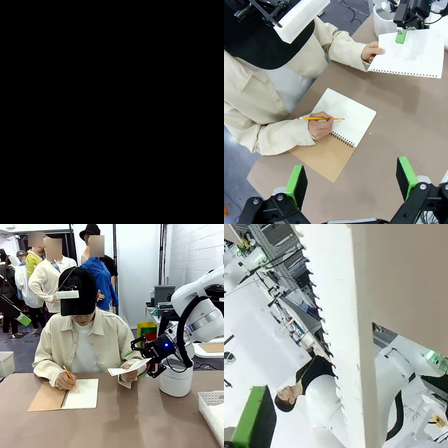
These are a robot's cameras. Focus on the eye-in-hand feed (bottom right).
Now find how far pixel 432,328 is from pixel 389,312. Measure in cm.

About 12.7cm.

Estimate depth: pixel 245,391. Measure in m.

About 2.699m.

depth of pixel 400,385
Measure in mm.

About 792mm.

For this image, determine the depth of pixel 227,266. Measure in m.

About 2.303m.

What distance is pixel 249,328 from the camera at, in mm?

About 2728mm.

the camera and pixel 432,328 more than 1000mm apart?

No.

